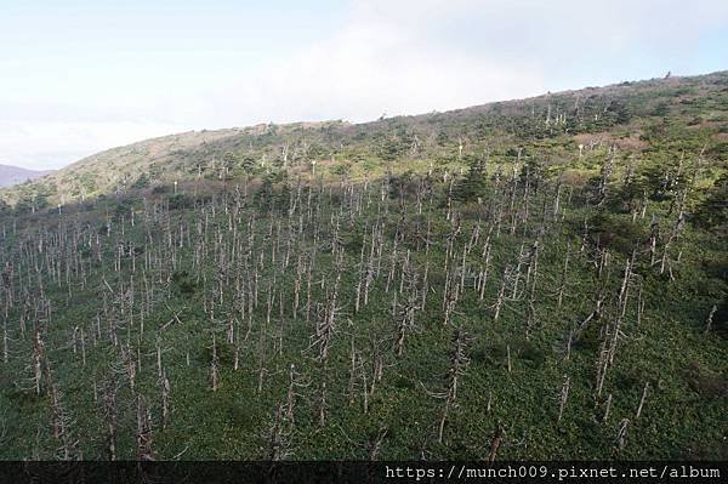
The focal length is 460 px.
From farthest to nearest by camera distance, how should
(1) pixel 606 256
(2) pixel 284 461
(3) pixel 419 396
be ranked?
(1) pixel 606 256, (3) pixel 419 396, (2) pixel 284 461

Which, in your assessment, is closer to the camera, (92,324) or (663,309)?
(663,309)

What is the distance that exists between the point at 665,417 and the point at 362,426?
26.3 meters

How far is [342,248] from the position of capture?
2872 inches

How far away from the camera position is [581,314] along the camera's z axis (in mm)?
53812

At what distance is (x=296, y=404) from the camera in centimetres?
4650

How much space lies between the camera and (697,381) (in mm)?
41875

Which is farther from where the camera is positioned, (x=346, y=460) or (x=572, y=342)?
(x=572, y=342)

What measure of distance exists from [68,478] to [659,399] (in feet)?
163

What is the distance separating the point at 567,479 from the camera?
35531mm

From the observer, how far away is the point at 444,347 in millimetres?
52000

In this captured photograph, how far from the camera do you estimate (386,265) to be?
70688 millimetres

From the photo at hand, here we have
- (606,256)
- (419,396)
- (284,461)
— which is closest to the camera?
(284,461)

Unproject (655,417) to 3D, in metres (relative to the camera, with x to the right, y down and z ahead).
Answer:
(25.09, 15.13, 39.44)

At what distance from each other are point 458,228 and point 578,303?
20.7m

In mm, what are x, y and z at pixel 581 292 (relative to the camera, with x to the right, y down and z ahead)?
(27350, 6399, 57594)

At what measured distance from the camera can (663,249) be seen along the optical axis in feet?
202

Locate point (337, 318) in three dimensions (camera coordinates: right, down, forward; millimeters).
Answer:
(-3306, 9688, 58125)

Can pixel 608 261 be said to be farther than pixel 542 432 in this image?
Yes

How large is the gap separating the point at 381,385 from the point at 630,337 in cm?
2666

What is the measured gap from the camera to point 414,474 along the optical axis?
36.9m

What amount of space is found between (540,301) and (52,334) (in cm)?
6790

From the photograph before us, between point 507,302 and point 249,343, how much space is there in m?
32.9
